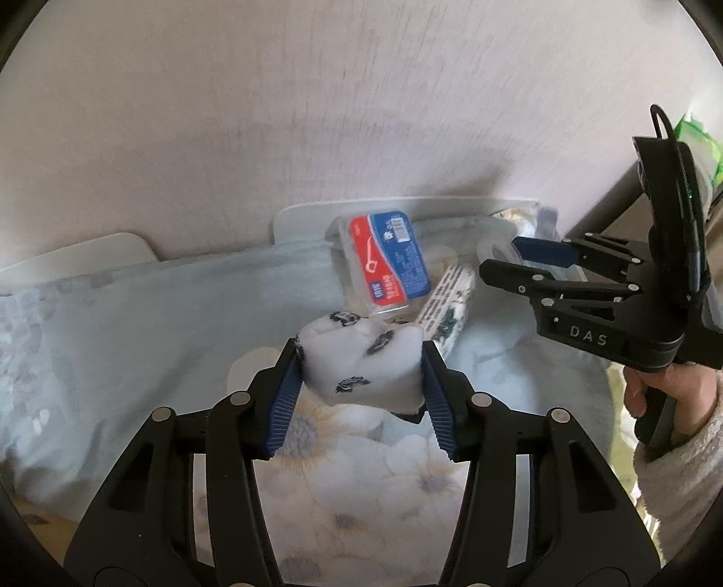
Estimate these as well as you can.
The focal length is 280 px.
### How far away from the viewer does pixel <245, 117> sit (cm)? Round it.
12 centimetres

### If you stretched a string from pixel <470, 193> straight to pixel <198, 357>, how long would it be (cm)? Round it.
26 centimetres

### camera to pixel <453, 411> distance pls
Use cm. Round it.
7 centimetres

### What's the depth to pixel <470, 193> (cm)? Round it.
24 centimetres

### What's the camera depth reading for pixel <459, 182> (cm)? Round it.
22 centimetres

